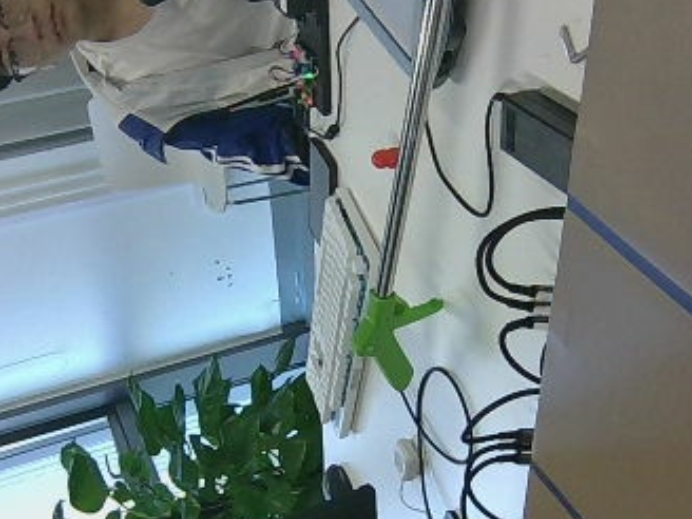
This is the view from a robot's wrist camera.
Euclidean the spot at (541, 406)–the spot at (539, 165) (centimetres): 18.1
closer to camera (the spot at (539, 165) vs the spot at (344, 161)): spot at (539, 165)
far object the spot at (541, 406) vs the spot at (636, 385): spot at (541, 406)
